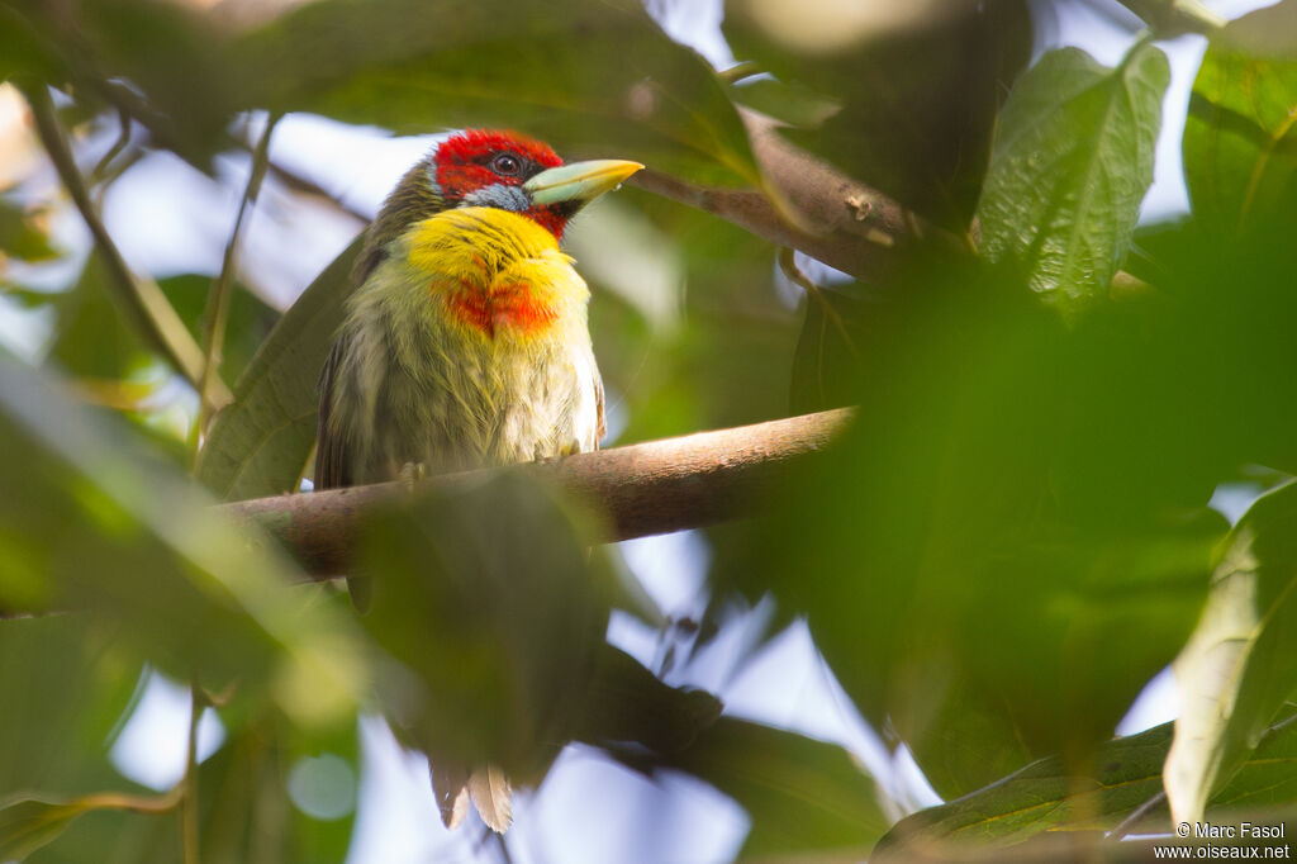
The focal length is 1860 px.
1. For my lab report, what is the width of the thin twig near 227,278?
3 mm
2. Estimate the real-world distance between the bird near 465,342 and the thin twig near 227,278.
98 mm
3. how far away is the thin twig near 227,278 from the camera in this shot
381 mm
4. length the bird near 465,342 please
177 mm
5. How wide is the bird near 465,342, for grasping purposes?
65 mm
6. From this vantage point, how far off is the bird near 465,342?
470 mm
